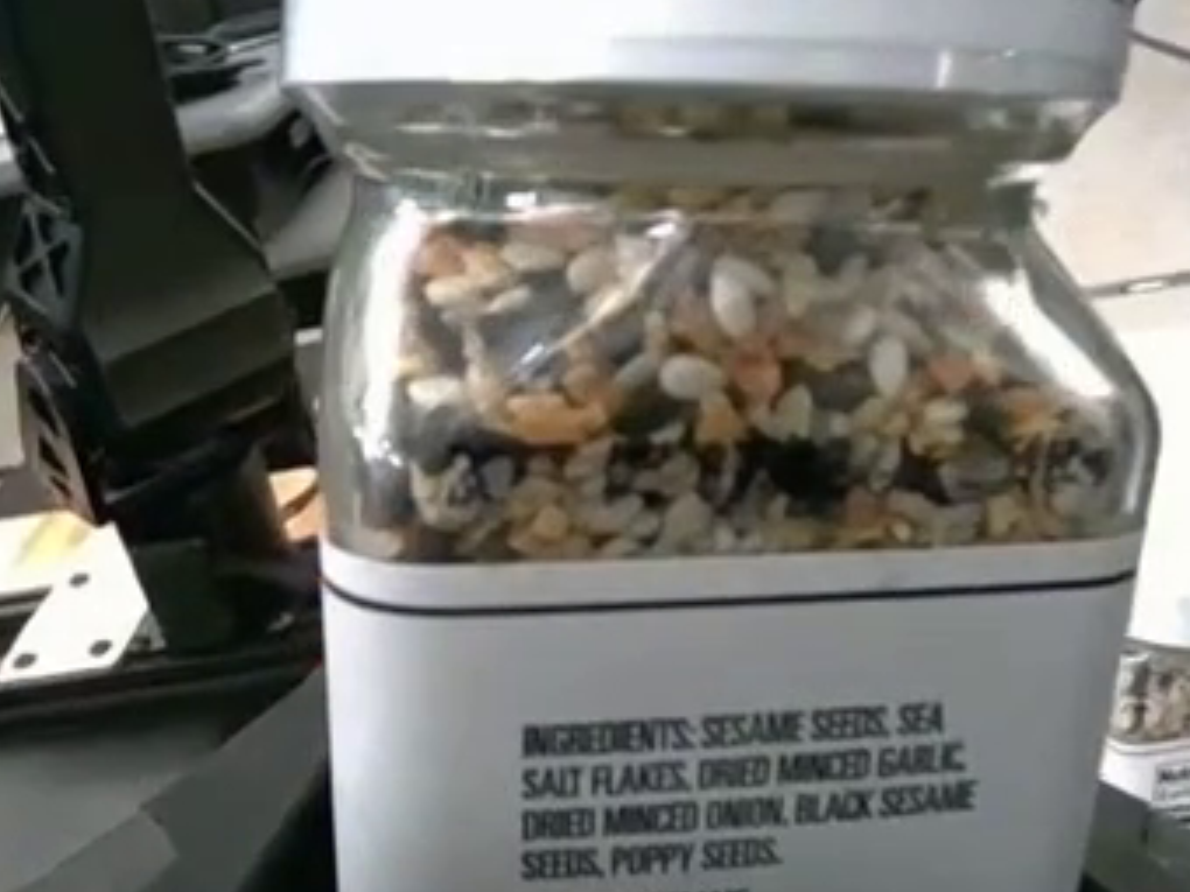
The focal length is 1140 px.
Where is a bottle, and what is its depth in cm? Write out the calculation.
Location: (740, 432)
Edge pixels: (330, 507), (1142, 507)
Span in pixels = 1142 - 330 = 812 px
True span ≈ 4.2 cm
Distance from the camera = focal length * true span / span in pixels = 1140 * 4.2 / 812 = 5.9 cm
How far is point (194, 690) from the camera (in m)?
0.405
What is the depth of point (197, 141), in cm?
67.4
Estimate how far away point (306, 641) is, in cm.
39.9
